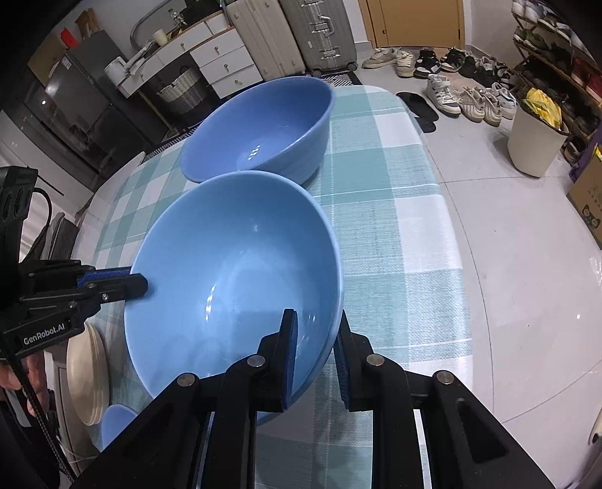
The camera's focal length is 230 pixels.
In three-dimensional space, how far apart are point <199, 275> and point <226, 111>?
0.201 m
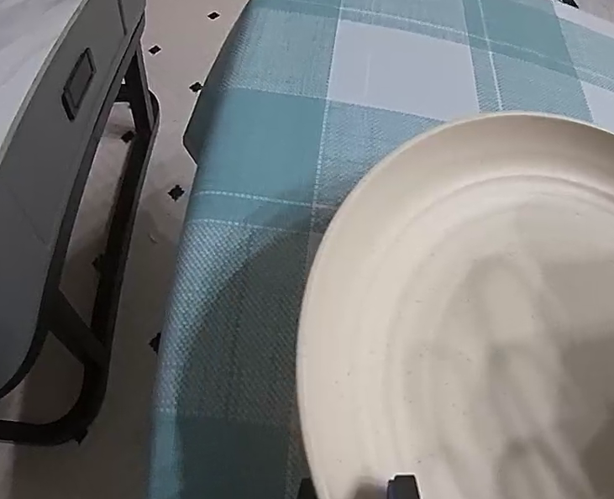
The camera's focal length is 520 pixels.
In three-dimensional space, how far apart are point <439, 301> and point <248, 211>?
0.084 m
